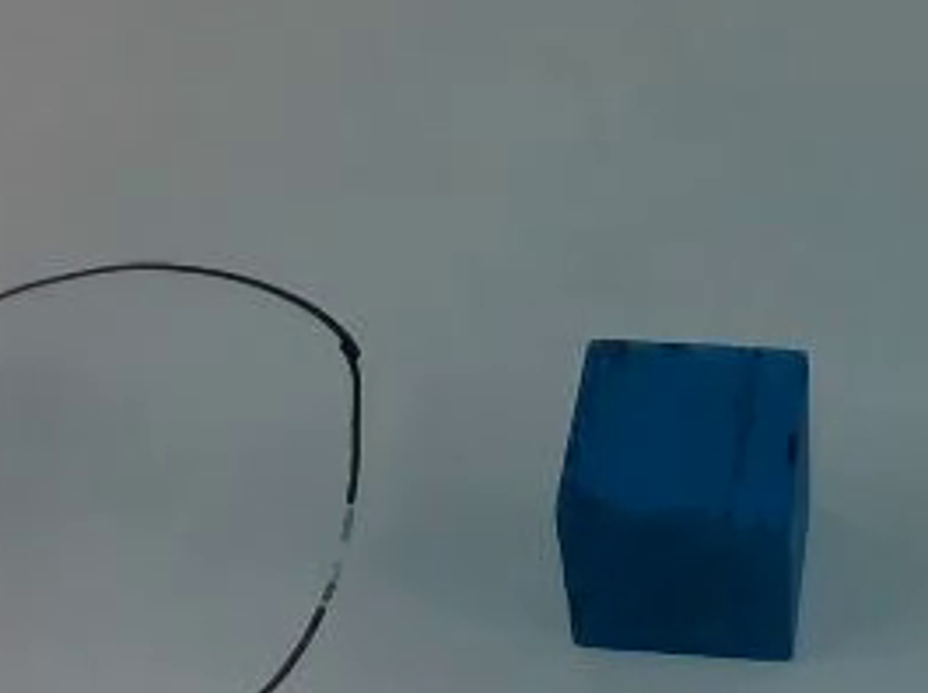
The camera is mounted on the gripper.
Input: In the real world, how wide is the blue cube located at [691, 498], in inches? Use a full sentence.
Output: In reality, the blue cube located at [691, 498] is 2.0 inches wide.
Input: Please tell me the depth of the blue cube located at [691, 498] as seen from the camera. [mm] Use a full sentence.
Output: The estimated depth of the blue cube located at [691, 498] from the camera is 429 millimetres.
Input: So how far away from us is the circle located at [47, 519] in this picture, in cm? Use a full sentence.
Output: The distance from the camera to the circle located at [47, 519] is 50.0 centimetres.
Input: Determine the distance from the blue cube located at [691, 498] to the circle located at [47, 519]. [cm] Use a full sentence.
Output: A string stretched from the blue cube located at [691, 498] to the circle located at [47, 519] would measure 16.7 centimetres.
